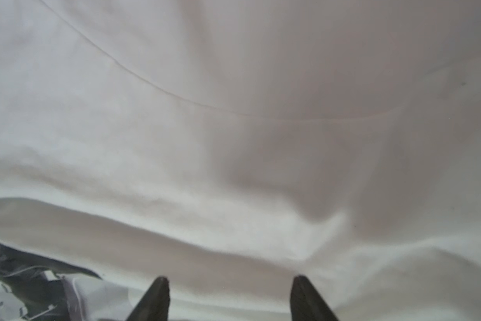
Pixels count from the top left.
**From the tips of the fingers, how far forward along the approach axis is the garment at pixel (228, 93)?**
That'd be 5.2 centimeters.

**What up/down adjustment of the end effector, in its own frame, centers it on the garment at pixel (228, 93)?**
Move 5.2 centimeters up.

